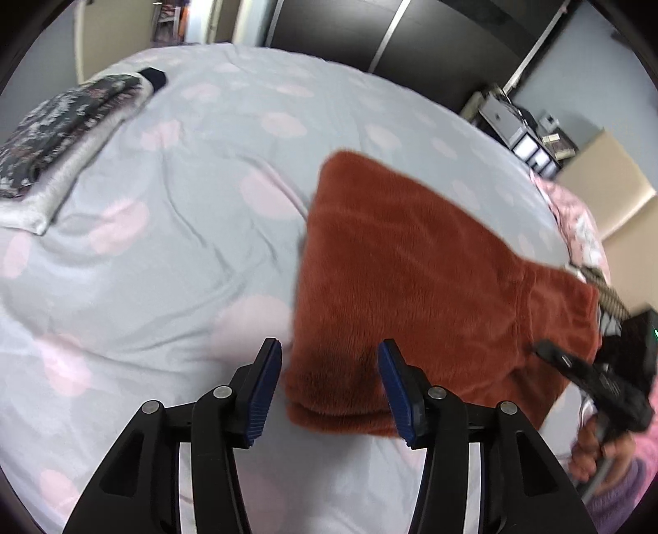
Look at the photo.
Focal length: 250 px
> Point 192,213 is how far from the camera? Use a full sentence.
In camera coordinates, point 192,213 has a depth of 21.7 centimetres.
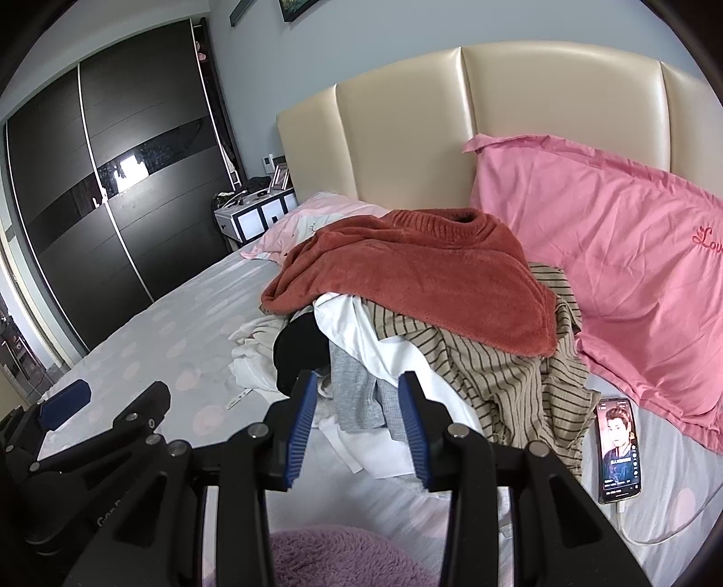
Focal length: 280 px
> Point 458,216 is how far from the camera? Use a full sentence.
In camera coordinates, point 458,216 has a depth of 34.8 centimetres.
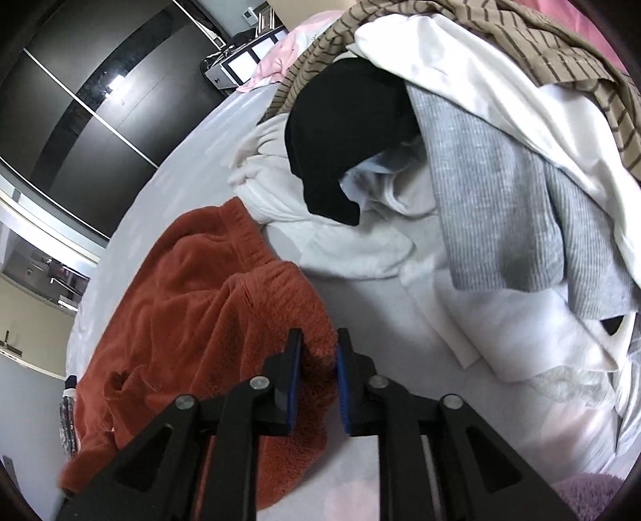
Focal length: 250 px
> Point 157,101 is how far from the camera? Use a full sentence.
In camera coordinates, point 157,101 has a depth of 108.4 centimetres.
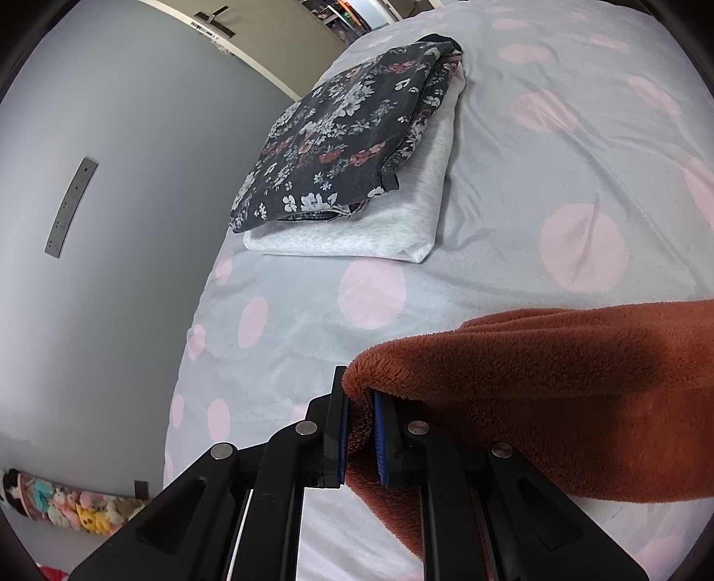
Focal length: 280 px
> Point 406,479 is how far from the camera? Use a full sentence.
In camera coordinates, point 406,479 has a depth of 6.2 centimetres.
